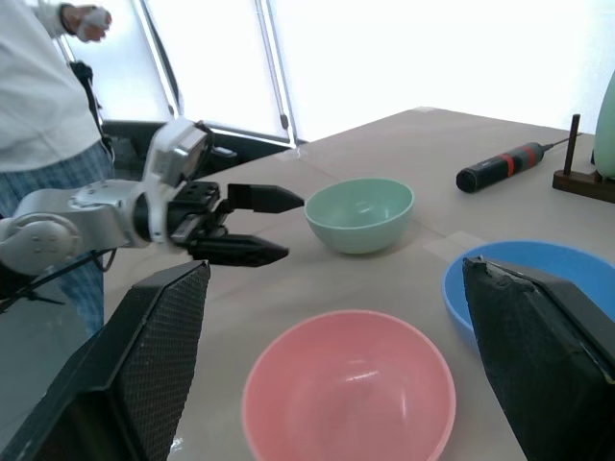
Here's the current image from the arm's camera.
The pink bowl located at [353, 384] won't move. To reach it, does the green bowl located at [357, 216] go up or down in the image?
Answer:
Down
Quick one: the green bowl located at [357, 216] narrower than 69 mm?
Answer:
Nope
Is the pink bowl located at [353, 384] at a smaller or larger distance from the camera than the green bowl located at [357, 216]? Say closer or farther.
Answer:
Closer
